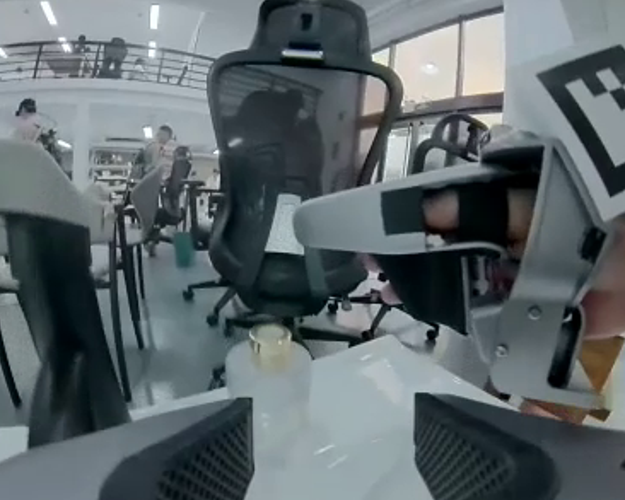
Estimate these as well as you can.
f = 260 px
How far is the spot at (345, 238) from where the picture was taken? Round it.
0.12 metres, roughly.
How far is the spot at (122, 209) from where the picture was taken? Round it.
0.77 metres, roughly.
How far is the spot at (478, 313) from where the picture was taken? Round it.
0.10 metres, roughly.
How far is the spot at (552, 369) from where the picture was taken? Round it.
0.08 metres, roughly.
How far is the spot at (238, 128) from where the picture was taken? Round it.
0.67 metres, roughly.
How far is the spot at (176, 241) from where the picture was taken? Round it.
2.14 metres, roughly.
